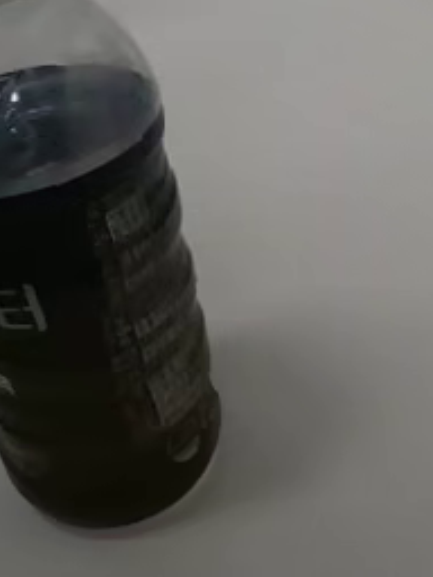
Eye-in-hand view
> The point at x=219, y=23 is further than the point at x=296, y=424 by how much? Report lengths in m. Number only.
0.261
> From the camera, how far is the bottle located at x=55, y=240? Report lengths in m. Number only.
0.203
> Can you measure the point at x=429, y=226 to the bottle located at x=55, y=240? Report lengths in m. Number only.
0.200
> Which one's further back, the point at x=125, y=402 or the point at x=429, y=226?
point at x=429, y=226
> How far is the point at x=125, y=402 to the point at x=296, y=424? Report lengths in m. Number only.
0.073
> How big is the depth gap between the point at x=267, y=113 and the point at x=82, y=136? Report lengths in m. Number only.
0.256
> how far is it the point at x=82, y=136 to the point at x=219, y=23
Report lengths in m. Number only.
0.383
